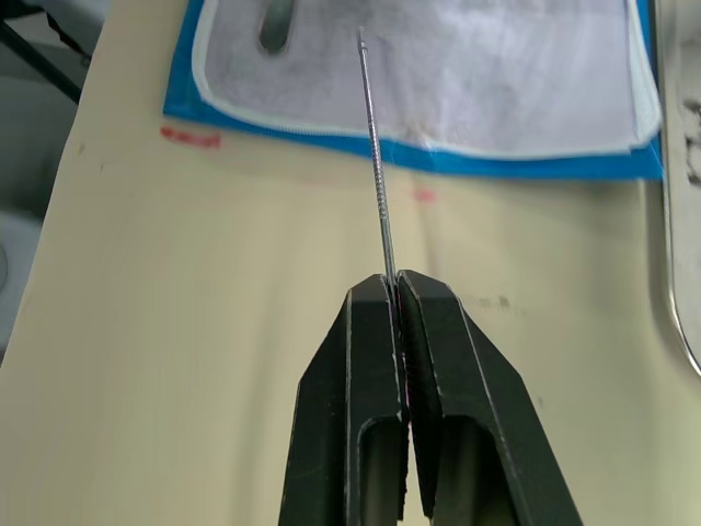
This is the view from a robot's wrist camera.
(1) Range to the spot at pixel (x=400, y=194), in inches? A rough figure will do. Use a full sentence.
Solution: The distance between the lens and the spot at pixel (x=400, y=194) is 7 inches.
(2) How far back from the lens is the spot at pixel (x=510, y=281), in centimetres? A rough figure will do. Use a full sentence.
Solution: The depth of the spot at pixel (x=510, y=281) is 17 centimetres.
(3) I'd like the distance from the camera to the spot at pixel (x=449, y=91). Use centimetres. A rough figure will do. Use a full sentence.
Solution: In camera coordinates, the spot at pixel (x=449, y=91) has a depth of 18 centimetres.
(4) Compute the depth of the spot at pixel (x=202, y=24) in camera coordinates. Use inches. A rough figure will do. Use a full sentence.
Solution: From the lens, the spot at pixel (x=202, y=24) is about 6 inches away.
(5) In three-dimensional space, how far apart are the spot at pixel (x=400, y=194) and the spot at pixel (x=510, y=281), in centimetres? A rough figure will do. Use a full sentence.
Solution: Between the spot at pixel (x=400, y=194) and the spot at pixel (x=510, y=281), the distance is 6 centimetres.
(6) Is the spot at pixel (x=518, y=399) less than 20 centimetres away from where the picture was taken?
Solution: Yes.
